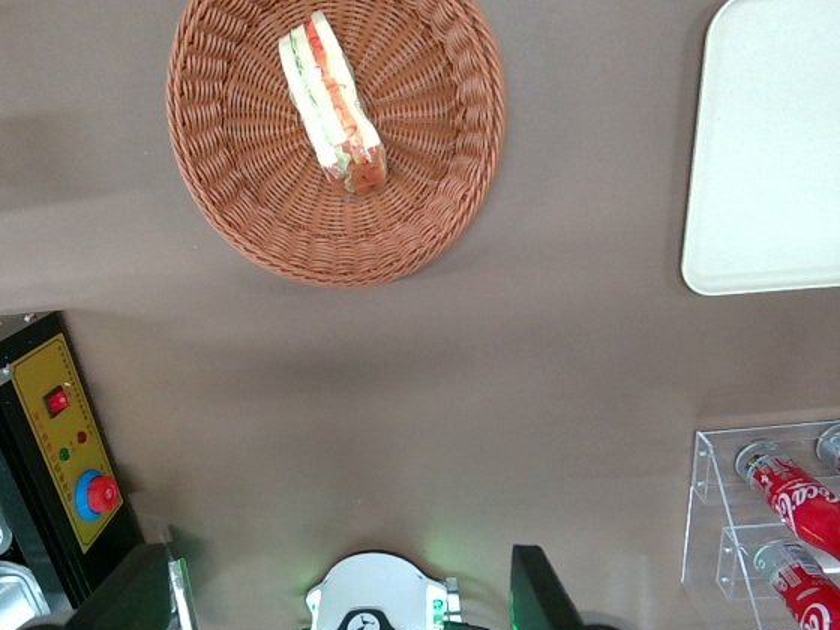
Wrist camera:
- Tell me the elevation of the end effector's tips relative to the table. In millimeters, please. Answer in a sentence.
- The drop is 466 millimetres.
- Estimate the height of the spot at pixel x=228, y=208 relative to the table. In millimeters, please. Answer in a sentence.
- It's 38 millimetres up.
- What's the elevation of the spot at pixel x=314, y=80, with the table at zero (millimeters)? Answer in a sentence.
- It's 87 millimetres up.
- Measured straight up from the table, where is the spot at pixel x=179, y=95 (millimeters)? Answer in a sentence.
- Its height is 50 millimetres.
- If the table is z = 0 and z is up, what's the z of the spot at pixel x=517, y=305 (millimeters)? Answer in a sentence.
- It's 0 millimetres up.
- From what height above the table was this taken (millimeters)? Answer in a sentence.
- It's 594 millimetres up.
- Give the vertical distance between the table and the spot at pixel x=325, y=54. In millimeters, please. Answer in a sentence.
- Its height is 79 millimetres.
